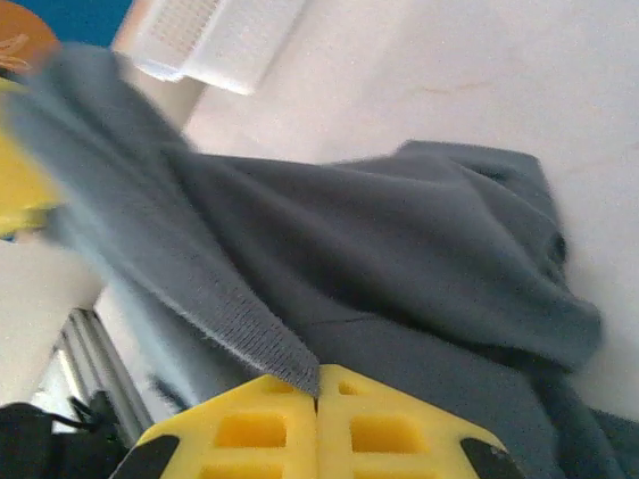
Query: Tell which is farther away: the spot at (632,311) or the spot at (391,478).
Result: spot at (632,311)
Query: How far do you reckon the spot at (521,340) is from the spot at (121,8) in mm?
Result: 689
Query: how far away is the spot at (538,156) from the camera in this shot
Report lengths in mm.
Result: 290
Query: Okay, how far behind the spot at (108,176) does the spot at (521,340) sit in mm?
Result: 110
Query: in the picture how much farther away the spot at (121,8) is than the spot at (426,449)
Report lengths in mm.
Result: 570
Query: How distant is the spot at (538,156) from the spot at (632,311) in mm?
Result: 110
